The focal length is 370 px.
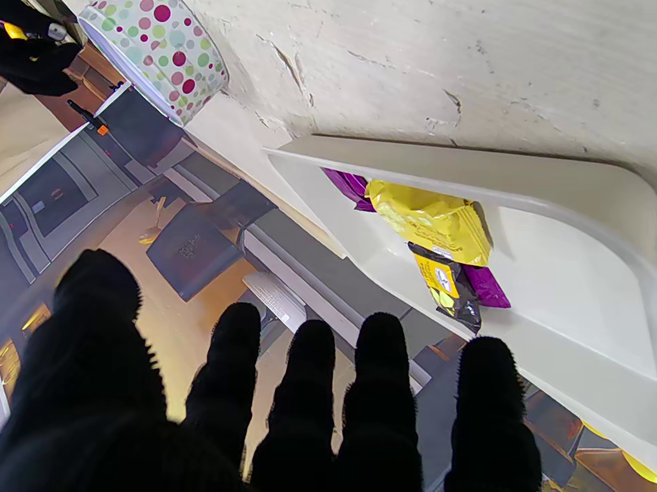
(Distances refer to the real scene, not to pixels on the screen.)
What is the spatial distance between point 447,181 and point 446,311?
0.640 feet

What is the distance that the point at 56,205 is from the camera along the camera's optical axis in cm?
86.8

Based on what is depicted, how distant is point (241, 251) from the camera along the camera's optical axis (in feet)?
2.173

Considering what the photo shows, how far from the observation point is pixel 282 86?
30.9 centimetres

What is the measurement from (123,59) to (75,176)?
75.7 cm

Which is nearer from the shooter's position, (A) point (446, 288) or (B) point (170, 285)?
(A) point (446, 288)

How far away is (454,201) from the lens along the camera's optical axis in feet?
0.742

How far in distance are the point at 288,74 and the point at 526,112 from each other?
0.590 ft

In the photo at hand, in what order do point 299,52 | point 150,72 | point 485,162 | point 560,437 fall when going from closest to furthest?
point 485,162 < point 299,52 < point 150,72 < point 560,437

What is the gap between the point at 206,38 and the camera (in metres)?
0.329

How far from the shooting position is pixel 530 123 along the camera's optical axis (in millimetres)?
168

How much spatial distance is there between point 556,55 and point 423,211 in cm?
10.8

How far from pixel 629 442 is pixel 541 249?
1.086 ft

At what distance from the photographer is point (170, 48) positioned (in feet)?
1.032

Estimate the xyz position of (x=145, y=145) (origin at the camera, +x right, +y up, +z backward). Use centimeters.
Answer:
(-46.0, 25.2, -89.3)

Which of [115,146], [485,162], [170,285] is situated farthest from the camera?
[115,146]

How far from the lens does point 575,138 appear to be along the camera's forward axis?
15.9 centimetres

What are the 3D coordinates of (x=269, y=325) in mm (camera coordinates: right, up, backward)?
(-95, -127, -584)

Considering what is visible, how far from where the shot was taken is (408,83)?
20.0 cm

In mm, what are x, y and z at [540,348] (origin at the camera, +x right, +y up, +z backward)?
(161, -79, -307)

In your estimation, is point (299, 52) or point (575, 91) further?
point (299, 52)

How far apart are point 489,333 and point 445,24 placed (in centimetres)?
25.7
